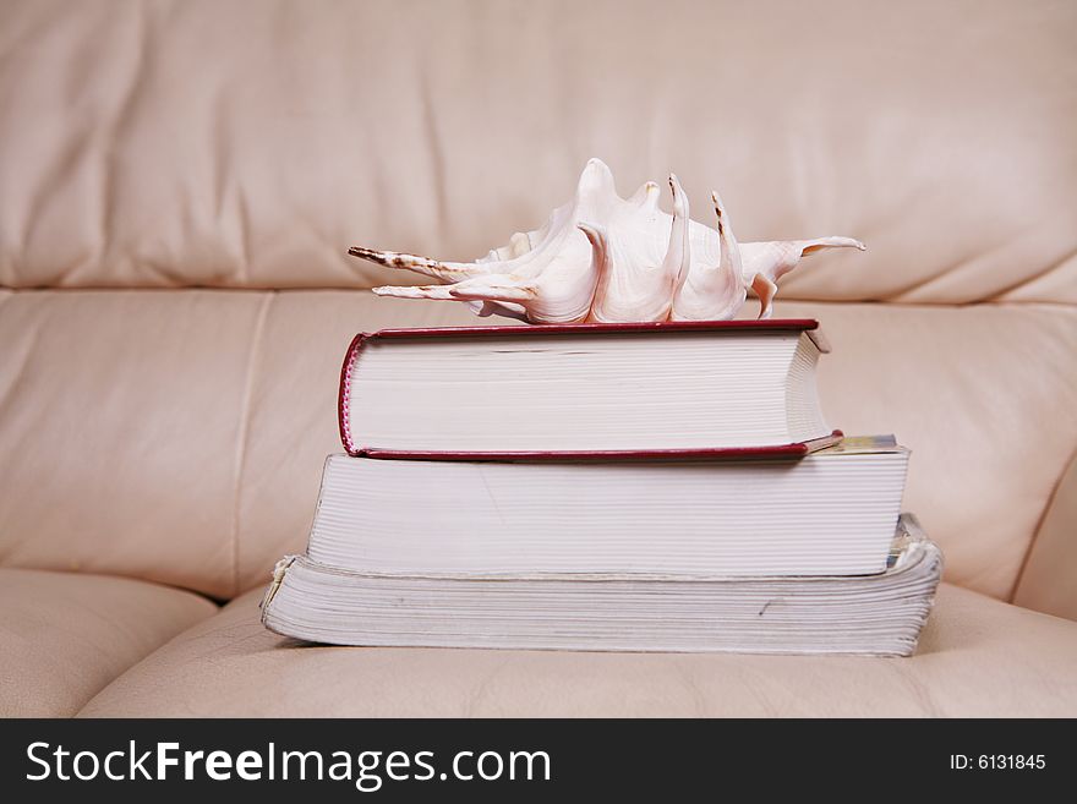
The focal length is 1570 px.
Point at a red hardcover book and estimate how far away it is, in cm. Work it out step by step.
Location: (584, 393)
Endpoints: (338, 400), (812, 389)
Size in pixels = sqrt((812 - 338)**2 + (400 - 389)**2) = 474 px
Physical size ~ 15.0 cm
Depth = focal length * physical size / size in pixels = 1570 * 15.0 / 474 = 49.7 cm
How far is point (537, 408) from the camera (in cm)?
49.9
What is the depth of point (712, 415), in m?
0.493
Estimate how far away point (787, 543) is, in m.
0.485
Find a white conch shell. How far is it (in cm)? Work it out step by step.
Location: (613, 262)
Endpoints: (349, 251), (863, 247)
Size in pixels = sqrt((863 - 349)**2 + (251 - 247)**2) = 514 px
Physical size ~ 17.1 cm
Depth = focal length * physical size / size in pixels = 1570 * 17.1 / 514 = 52.2 cm
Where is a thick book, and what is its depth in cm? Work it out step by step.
Location: (614, 608)
Endpoints: (262, 608), (928, 608)
Size in pixels = 928 - 262 = 666 px
Physical size ~ 20.8 cm
Depth = focal length * physical size / size in pixels = 1570 * 20.8 / 666 = 49.0 cm
